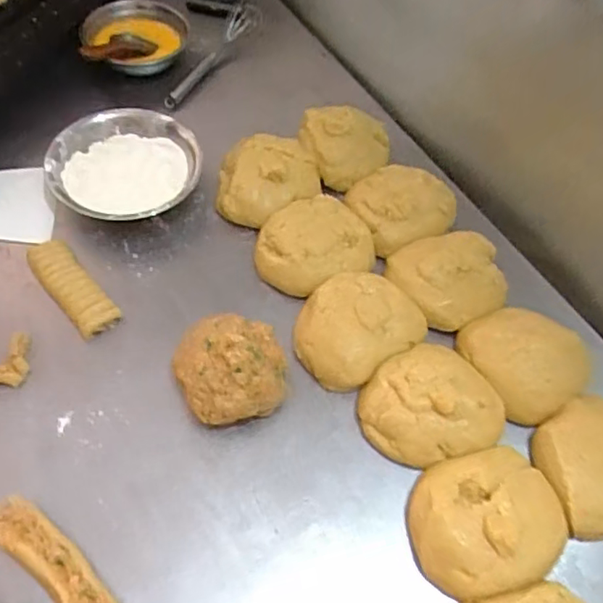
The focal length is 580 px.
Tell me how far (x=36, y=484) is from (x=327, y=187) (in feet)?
1.661

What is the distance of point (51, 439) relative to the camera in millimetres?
597

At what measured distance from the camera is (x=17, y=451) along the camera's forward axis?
0.589 meters

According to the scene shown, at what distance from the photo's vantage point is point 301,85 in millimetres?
987

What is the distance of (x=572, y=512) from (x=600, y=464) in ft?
0.185

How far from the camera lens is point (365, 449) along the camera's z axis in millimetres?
625

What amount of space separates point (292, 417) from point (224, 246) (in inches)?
9.52

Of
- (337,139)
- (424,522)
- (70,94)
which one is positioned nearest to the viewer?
(424,522)

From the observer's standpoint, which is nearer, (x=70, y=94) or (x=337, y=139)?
(x=337, y=139)

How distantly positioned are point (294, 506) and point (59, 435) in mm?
254

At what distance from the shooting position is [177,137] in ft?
2.539

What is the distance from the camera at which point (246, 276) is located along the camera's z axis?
0.723 m

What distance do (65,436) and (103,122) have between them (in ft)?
1.376

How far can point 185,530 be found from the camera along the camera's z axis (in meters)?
0.565

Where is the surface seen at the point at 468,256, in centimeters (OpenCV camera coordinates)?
(20.5, -5.5, 71.0)

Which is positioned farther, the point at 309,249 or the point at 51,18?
the point at 51,18

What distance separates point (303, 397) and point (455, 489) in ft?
0.612

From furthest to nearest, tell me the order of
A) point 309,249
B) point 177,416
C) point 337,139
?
1. point 337,139
2. point 309,249
3. point 177,416

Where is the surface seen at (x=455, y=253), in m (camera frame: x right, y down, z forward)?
(0.189, -0.059, 0.710)

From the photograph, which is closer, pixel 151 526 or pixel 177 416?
pixel 151 526

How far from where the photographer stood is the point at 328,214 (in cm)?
72.7

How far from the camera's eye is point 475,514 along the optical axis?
1.802 ft

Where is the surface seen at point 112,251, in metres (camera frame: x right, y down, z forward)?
(-0.238, -0.063, 0.729)
